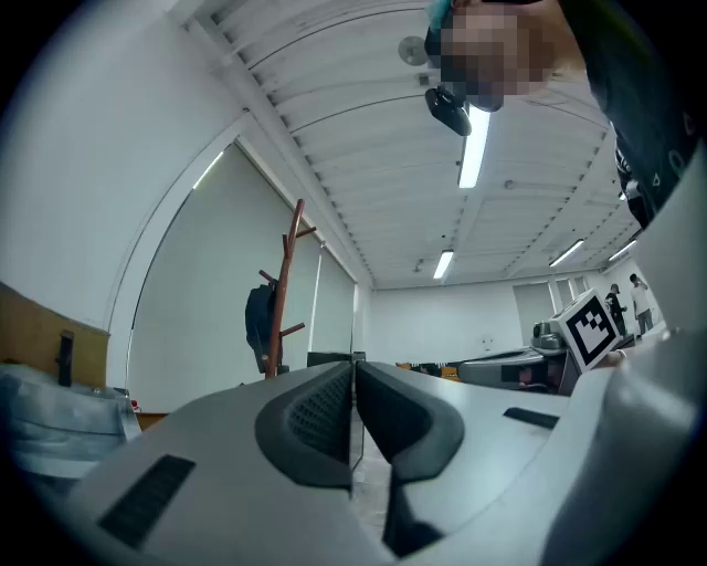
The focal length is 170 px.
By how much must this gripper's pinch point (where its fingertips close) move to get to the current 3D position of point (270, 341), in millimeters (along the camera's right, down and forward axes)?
(-285, 142, 387)

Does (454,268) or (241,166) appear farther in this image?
(454,268)

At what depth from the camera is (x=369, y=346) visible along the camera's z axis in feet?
14.574

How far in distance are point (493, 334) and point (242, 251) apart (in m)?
5.581

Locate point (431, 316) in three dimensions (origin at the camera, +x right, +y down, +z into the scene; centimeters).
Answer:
(213.6, 97.4, 434.3)

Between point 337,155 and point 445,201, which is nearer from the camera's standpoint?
point 337,155

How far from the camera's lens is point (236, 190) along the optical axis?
1.128m

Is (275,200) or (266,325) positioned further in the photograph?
(275,200)

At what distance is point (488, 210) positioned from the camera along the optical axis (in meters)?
2.098

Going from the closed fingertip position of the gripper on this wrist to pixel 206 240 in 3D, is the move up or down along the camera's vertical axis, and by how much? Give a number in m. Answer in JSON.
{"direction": "up", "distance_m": 0.339}

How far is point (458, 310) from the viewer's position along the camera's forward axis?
4203mm

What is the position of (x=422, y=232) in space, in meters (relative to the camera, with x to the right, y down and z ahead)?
(1.223, -0.882, 2.813)

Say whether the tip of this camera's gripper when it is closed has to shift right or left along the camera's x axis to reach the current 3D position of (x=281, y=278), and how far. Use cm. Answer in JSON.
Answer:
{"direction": "left", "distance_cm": 27.4}

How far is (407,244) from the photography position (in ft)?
10.448

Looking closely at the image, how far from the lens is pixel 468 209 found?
205.1 cm

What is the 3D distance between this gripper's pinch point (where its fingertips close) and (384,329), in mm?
4670

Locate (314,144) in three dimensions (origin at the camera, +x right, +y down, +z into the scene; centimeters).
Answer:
(-42.7, -146.6, 145.7)

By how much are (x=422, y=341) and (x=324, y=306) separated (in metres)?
3.056

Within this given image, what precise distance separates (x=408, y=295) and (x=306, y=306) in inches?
134.87

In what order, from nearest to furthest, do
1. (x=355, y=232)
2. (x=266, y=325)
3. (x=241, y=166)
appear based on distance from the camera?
(x=266, y=325)
(x=241, y=166)
(x=355, y=232)

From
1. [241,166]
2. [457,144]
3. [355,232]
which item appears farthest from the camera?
[355,232]

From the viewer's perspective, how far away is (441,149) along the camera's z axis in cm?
141.5

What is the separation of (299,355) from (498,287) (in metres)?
5.483

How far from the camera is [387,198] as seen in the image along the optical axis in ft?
7.102

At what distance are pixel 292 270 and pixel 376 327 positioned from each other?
3373 millimetres

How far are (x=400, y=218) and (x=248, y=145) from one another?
7.286ft

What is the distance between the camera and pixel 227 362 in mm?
977
